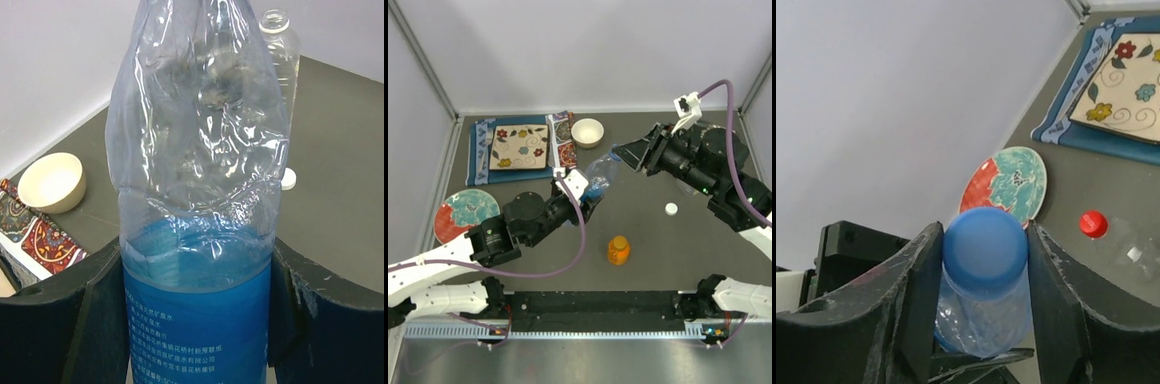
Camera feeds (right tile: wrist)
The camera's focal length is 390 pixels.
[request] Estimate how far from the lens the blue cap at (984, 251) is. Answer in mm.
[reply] 134
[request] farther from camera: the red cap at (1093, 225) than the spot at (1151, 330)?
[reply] Yes
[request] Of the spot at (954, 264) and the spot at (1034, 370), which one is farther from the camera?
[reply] spot at (1034, 370)
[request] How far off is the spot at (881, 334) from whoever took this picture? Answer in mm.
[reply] 64
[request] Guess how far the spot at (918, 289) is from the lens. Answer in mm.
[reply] 96
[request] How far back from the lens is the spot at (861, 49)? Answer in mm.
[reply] 709
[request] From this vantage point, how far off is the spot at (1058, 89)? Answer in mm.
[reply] 814
